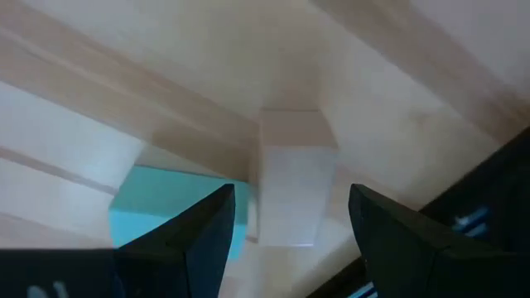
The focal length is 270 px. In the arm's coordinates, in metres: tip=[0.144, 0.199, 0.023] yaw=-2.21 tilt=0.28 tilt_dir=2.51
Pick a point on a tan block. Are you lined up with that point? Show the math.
Tan block: pixel (294, 190)
Going straight down, the gripper lands at: (293, 196)
Offset right in the picture ≈ -0.001 m
Offset up in the picture ≈ 0.009 m
Picture right, in the arm's axes = (cos(yaw), sin(yaw)) = (cos(-2.21), sin(-2.21)) = (-0.597, -0.803)
Picture up, in the arm's axes = (-sin(yaw), cos(yaw)) = (0.803, -0.597)
Move = offset right × picture right + offset up × picture up = -0.001 × (-0.597, -0.803) + 0.009 × (0.803, -0.597) = (0.008, -0.005) m
Target = tip + move = (0.144, 0.199) + (0.008, -0.005) = (0.152, 0.194) m
Length of the move = √(0.008² + (-0.005)²) = 0.009 m
Lined up (within 0.02 m)? 0.009 < 0.02, so yes
